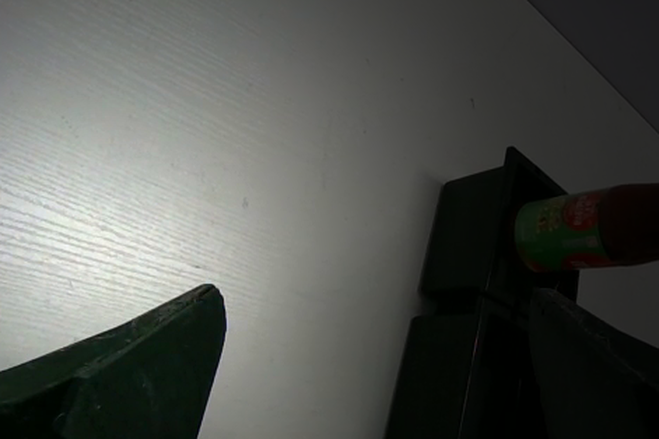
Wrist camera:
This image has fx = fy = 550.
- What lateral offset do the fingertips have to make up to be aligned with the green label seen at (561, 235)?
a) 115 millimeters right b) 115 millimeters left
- a
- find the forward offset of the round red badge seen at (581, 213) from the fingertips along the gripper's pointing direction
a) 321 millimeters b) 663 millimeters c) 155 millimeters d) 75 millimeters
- c
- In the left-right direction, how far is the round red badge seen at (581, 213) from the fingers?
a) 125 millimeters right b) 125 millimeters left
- a
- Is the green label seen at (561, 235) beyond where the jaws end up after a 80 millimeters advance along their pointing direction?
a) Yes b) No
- a
